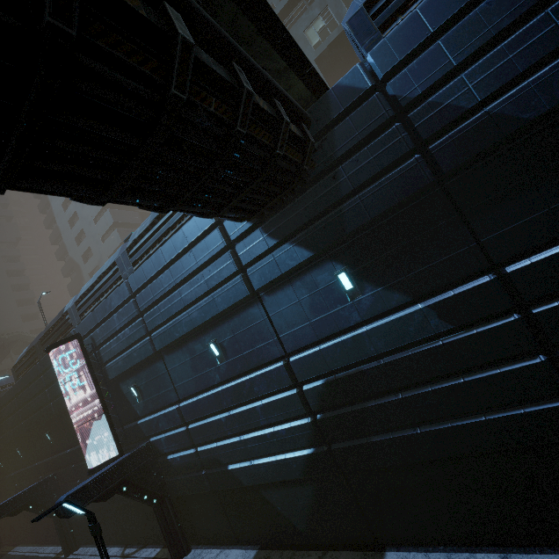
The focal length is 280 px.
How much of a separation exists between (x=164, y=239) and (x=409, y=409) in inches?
412

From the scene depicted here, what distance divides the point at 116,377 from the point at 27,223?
3589 inches

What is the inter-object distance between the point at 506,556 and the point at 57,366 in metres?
21.5

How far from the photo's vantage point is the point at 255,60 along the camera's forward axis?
5.89 m

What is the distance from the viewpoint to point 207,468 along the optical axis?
1163 centimetres

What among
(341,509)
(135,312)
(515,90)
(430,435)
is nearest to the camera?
(515,90)

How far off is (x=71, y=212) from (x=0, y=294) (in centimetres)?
2328

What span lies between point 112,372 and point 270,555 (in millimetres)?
10395

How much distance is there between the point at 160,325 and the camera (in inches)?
469

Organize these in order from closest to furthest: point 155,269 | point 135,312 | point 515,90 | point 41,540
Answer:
point 515,90 < point 155,269 < point 135,312 < point 41,540

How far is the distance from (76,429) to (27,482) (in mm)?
10756

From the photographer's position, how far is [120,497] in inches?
587

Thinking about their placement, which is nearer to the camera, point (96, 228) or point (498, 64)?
point (498, 64)

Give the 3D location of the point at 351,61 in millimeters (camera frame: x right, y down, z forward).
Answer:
(6039, -18325, 23664)

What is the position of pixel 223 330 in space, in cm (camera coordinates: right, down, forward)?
(-205, 189, 1036)

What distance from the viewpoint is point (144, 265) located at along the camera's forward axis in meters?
11.9

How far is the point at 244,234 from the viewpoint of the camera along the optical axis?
9.27 metres

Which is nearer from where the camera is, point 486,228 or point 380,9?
point 486,228

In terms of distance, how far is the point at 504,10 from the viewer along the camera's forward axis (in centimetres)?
552

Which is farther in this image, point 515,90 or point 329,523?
point 329,523

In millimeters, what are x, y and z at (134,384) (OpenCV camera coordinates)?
(-6958, 5024, 13485)

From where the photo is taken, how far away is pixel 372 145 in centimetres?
698

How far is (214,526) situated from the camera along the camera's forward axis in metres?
11.7
